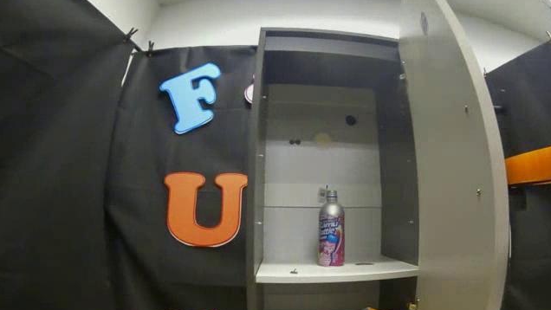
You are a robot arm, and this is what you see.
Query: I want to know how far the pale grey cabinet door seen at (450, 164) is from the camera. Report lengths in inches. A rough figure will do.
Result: 15 inches
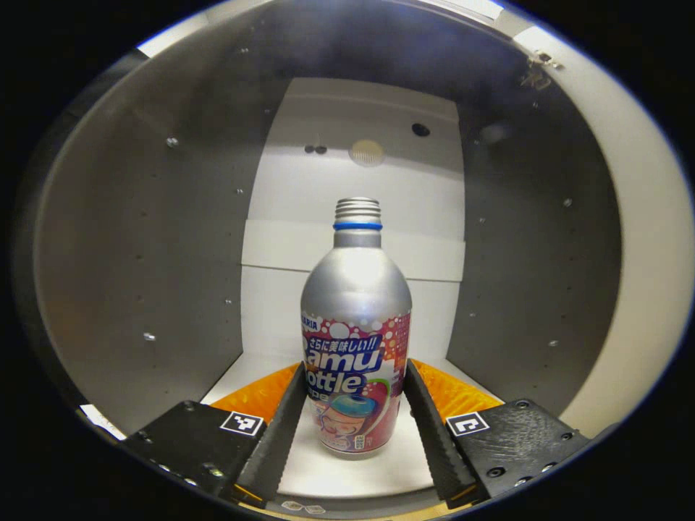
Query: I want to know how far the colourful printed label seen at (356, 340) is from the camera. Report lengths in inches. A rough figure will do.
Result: 4 inches
